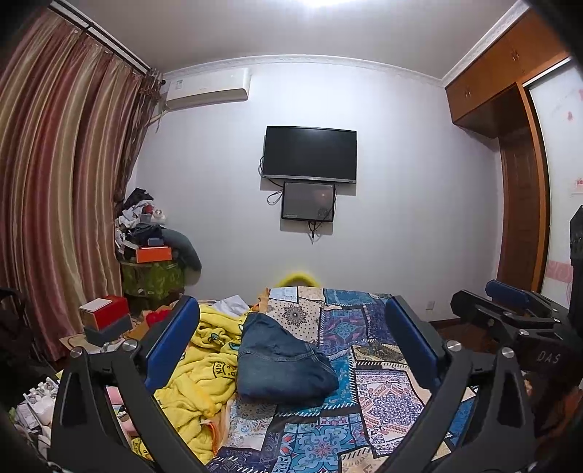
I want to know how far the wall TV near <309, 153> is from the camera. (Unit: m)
Around 1.7 m.
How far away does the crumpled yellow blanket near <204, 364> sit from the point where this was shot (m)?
Around 0.5 m.
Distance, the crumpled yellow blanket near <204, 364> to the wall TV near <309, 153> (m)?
Around 1.6 m.
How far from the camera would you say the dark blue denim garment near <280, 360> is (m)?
Around 0.5 m.
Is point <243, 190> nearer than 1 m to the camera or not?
Nope.
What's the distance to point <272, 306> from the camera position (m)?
Around 0.9 m.
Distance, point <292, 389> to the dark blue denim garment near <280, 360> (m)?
Around 0.1 m.
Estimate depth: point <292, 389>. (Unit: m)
Around 0.4 m.
